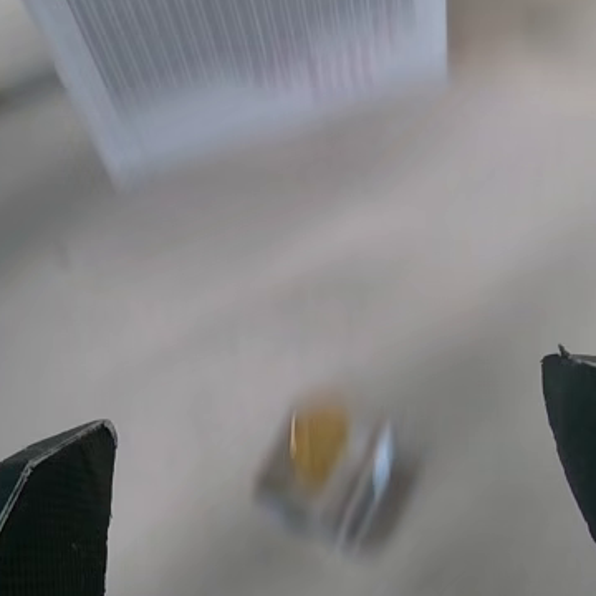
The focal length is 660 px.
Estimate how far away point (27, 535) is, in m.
0.072
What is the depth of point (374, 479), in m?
0.177
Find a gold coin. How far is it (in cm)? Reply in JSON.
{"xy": [320, 427], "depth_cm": 19.0}
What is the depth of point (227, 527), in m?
0.175
